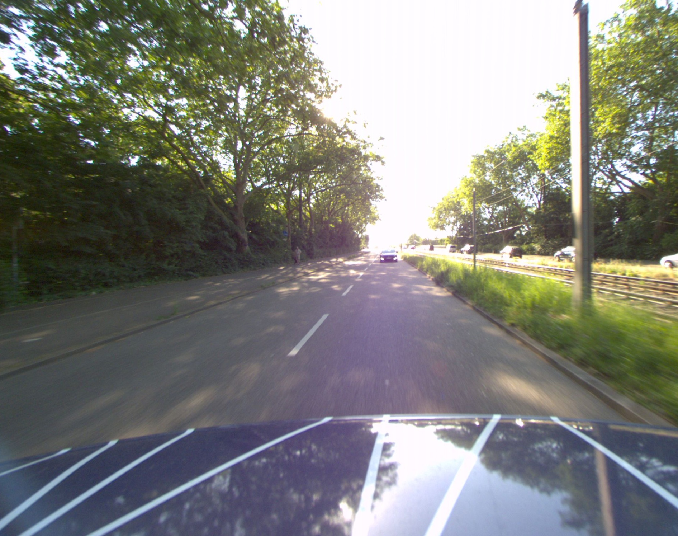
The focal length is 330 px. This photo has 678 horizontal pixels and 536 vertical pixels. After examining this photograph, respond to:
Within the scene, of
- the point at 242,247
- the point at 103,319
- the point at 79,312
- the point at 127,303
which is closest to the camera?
the point at 103,319

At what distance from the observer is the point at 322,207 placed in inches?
2049

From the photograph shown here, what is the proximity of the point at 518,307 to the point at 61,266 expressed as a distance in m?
15.7

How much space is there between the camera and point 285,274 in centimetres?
2141

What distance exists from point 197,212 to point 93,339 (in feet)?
40.6

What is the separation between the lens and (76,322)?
8927 millimetres

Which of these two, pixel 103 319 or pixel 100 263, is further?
pixel 100 263

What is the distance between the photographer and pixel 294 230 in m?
37.7

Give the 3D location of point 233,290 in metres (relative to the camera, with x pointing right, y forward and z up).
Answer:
(-4.14, 14.23, -0.89)

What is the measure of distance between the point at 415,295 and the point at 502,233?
54.0 m

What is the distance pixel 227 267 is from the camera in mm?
22298

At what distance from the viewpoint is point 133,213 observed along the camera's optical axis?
1631cm

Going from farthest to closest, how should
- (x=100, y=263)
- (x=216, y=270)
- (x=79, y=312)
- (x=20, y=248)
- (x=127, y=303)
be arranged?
1. (x=216, y=270)
2. (x=100, y=263)
3. (x=20, y=248)
4. (x=127, y=303)
5. (x=79, y=312)

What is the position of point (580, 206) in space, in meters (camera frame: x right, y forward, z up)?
(3.85, 4.63, 0.97)

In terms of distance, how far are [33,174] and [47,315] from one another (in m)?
6.84

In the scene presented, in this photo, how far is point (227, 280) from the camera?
61.3 ft

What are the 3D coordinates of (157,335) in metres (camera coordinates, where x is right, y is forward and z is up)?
(-3.77, 7.72, -1.42)

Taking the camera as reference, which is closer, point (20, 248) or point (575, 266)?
point (575, 266)

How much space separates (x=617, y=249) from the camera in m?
27.3

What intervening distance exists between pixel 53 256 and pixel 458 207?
7453cm

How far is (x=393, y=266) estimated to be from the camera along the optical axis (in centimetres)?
2703

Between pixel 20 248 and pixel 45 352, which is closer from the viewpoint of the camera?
pixel 45 352

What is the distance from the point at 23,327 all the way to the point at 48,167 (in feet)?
24.4
